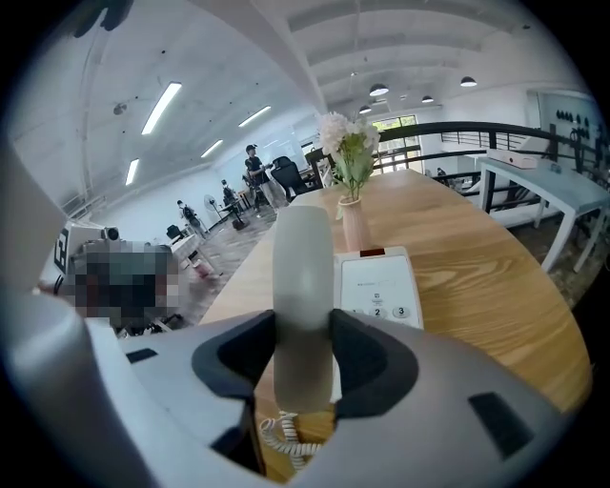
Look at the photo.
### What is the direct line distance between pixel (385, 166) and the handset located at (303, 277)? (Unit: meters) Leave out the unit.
1.14

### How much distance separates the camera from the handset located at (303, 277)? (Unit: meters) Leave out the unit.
0.09

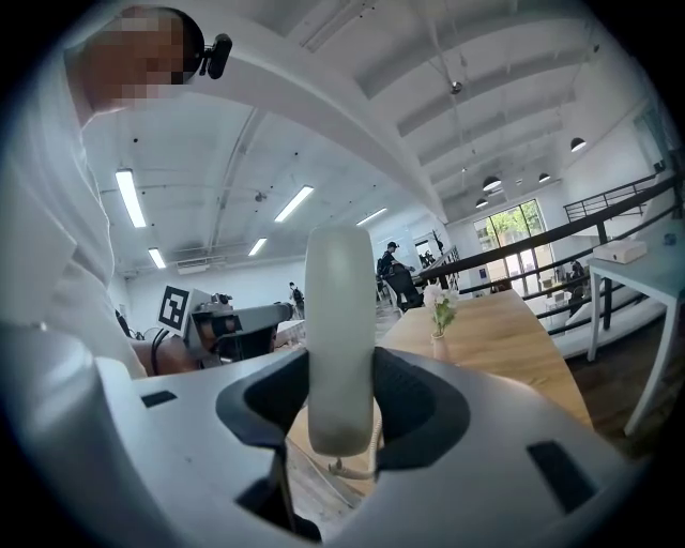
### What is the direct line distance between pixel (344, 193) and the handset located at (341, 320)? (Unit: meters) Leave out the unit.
5.04

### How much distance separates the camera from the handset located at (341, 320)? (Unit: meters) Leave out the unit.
0.10

